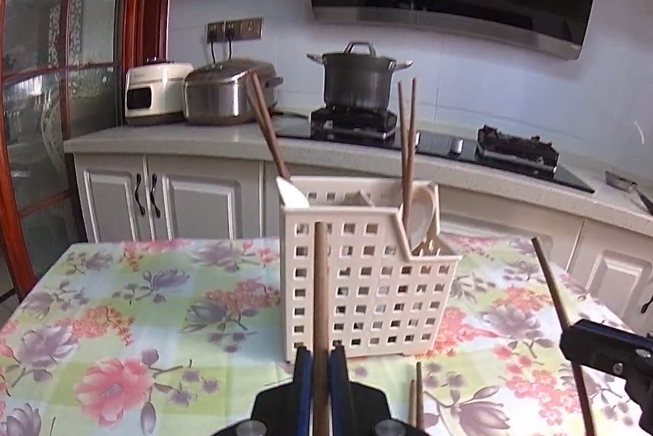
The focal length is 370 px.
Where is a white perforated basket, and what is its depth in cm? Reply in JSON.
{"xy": [388, 290], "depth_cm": 30.2}
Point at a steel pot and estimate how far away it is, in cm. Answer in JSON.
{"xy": [357, 80], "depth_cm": 88.9}
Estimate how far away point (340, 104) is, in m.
0.934
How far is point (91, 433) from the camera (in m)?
0.232
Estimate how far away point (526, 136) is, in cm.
110.7
